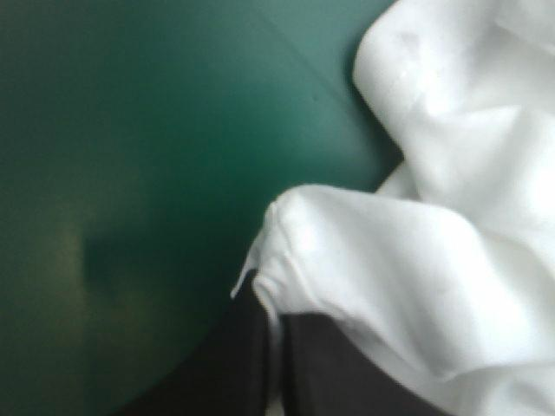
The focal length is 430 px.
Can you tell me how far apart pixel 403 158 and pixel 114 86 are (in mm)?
80

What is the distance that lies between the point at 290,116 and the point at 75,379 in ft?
0.32

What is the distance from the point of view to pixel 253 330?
0.08 metres

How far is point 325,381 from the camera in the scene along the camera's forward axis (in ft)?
0.22

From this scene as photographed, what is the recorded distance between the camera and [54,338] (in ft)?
0.41

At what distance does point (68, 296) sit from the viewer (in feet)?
0.40

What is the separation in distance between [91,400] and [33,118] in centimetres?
8.3

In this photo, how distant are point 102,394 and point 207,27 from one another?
10.9 cm

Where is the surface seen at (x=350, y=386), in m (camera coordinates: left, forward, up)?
(-0.012, 0.066, -0.030)

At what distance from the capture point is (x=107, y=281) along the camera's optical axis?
122 millimetres

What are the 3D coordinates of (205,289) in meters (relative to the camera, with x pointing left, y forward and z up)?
(0.020, 0.124, -0.030)

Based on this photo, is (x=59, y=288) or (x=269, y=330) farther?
(x=59, y=288)

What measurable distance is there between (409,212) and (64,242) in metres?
0.09

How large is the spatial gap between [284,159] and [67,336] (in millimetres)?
80

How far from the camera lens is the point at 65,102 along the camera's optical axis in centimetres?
11.3

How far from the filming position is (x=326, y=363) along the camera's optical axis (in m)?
0.07

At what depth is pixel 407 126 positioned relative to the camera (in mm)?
109

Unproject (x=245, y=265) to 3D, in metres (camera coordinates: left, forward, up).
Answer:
(0.008, 0.119, -0.022)

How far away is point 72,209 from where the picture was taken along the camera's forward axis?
118mm
